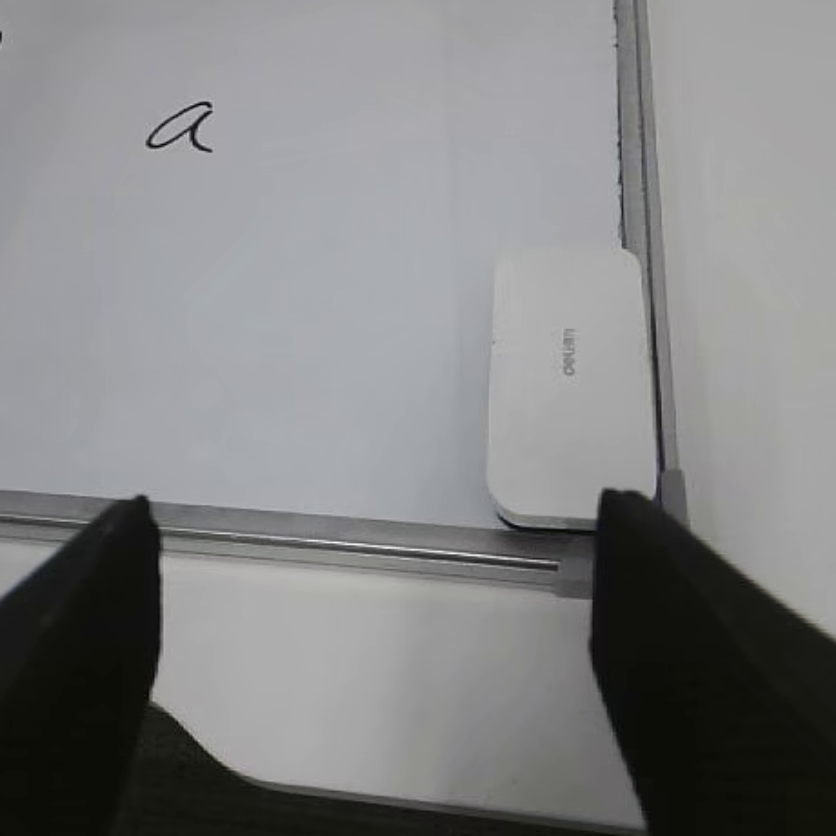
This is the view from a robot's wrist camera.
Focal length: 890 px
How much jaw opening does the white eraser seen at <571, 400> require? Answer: Close to 2.4 inches.
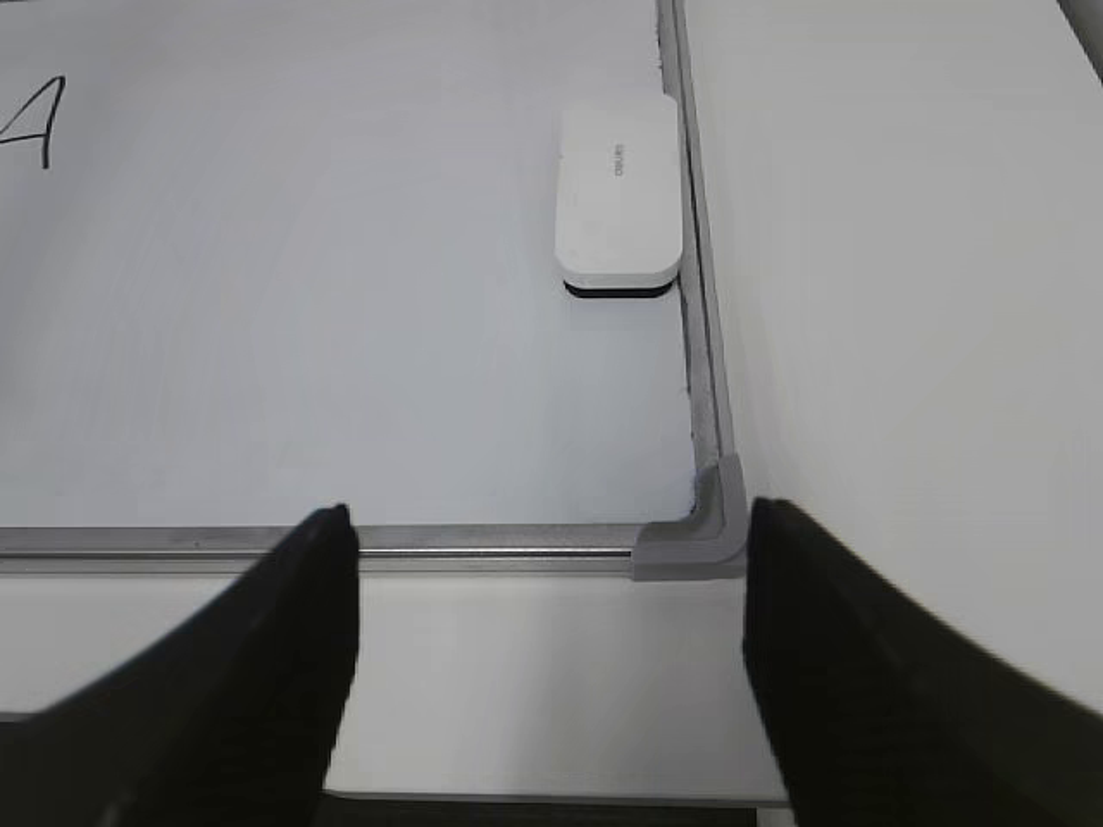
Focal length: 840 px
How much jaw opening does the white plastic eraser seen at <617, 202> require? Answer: Close to 2.6 inches.
